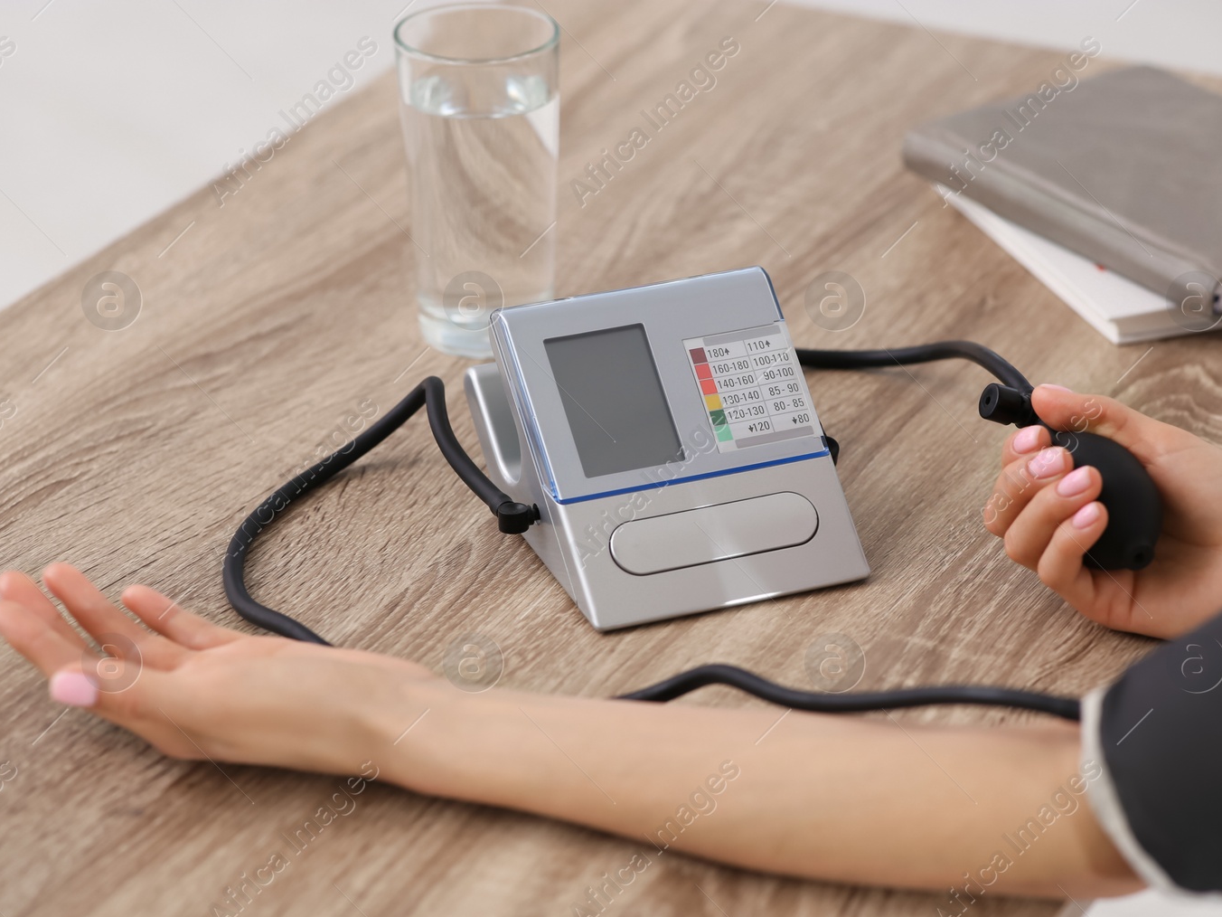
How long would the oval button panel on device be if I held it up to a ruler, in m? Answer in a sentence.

The physical length of the oval button panel on device comes to roughly 0.071 m.

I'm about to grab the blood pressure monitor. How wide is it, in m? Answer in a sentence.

The blood pressure monitor is roughly 0.124 m across.

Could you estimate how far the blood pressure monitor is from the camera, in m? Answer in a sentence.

In camera coordinates, the blood pressure monitor has a depth of 0.670 m.

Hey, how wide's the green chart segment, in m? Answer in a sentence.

For the green chart segment, the width is 0.044 m.

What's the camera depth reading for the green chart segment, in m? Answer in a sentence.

The camera sees the green chart segment at a depth of 0.684 m.

